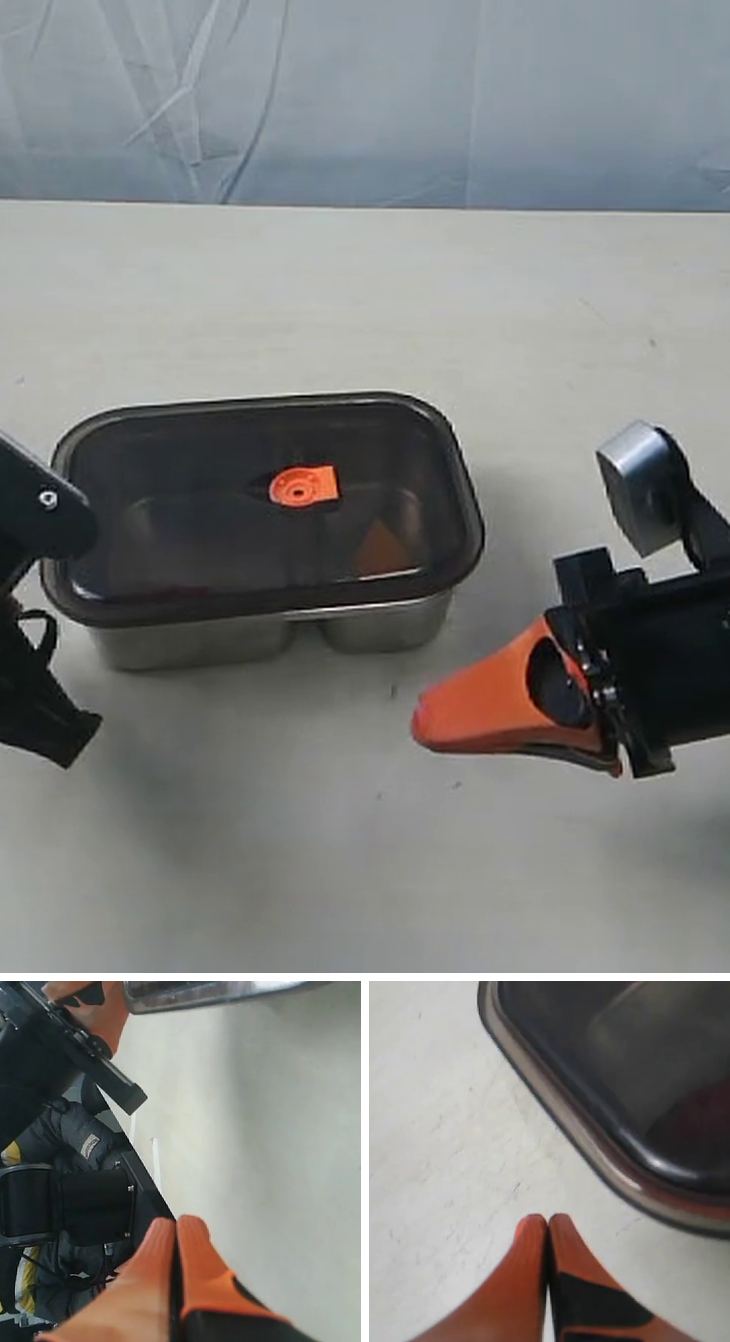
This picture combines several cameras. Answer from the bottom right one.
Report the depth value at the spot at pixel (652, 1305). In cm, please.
It's roughly 15.8cm from the lens.
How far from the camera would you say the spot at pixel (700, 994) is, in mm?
I'd estimate 183mm.
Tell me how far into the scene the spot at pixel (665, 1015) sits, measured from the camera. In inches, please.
Close to 7.4in.
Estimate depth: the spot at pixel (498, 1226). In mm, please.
About 202mm from the camera.
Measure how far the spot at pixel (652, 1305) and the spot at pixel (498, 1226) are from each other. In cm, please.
I'd say 8.6cm.
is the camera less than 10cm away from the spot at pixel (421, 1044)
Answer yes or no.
no
